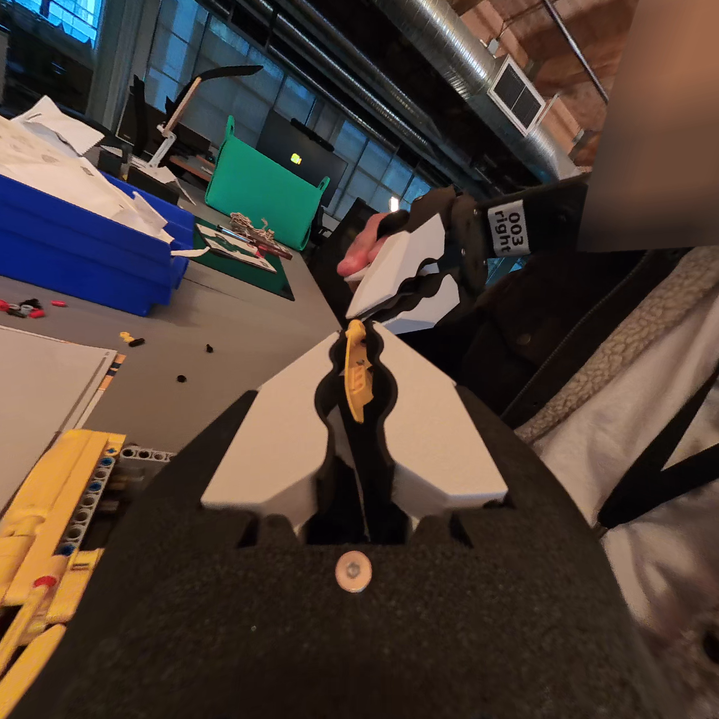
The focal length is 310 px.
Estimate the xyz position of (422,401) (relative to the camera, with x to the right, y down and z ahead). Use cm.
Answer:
(1.8, 1.2, 9.0)

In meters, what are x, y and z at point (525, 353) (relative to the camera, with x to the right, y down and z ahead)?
(0.164, -0.006, 0.303)

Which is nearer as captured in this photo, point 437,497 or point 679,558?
point 437,497

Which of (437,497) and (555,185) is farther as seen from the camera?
(555,185)

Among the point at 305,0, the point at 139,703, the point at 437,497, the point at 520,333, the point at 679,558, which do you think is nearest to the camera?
the point at 139,703

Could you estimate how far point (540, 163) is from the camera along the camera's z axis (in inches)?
146.10

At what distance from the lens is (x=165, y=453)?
19.4 centimetres

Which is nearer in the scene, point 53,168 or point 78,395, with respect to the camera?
point 78,395

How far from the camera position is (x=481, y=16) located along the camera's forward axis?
10.562 ft

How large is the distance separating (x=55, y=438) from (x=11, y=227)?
231 mm

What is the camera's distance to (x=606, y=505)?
0.226 m

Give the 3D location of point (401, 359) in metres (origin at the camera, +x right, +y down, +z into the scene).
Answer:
(0.015, 0.000, 0.109)

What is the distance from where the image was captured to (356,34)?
4.030 metres

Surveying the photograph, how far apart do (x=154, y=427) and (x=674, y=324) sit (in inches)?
15.83

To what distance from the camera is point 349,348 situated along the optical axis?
0.132 m

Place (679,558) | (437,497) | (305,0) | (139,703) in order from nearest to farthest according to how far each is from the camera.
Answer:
1. (139,703)
2. (437,497)
3. (679,558)
4. (305,0)

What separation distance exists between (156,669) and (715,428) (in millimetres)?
294

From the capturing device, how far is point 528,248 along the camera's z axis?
0.736 ft

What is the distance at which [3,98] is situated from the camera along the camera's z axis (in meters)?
3.444

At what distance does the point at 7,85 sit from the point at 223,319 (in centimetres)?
584.9

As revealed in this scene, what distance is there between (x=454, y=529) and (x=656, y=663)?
8.65 inches

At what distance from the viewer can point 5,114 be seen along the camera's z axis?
9.907 ft

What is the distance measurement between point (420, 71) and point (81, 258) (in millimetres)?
5518
